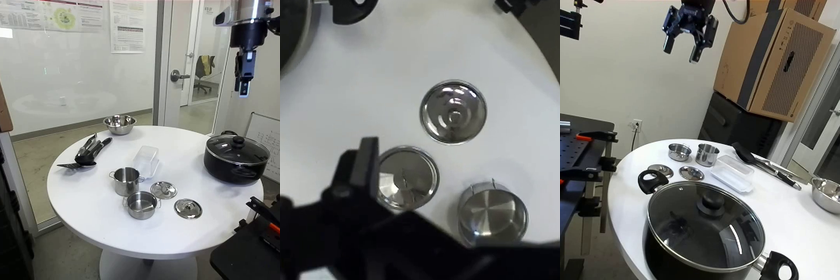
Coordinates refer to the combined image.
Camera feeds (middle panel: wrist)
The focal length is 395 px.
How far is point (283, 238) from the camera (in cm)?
9.5
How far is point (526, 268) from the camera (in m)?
0.086
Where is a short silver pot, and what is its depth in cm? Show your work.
Pixel: (492, 215)
Edge pixels: (457, 215), (526, 208)
Size in pixels = √((526 − 457)² + (215 − 208)²) = 69 px
Actual size ≈ 9.7 cm
Depth = focal length × actual size ÷ size in pixels = 395 × 9.7 ÷ 69 = 55.5 cm
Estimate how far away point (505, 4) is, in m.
0.497
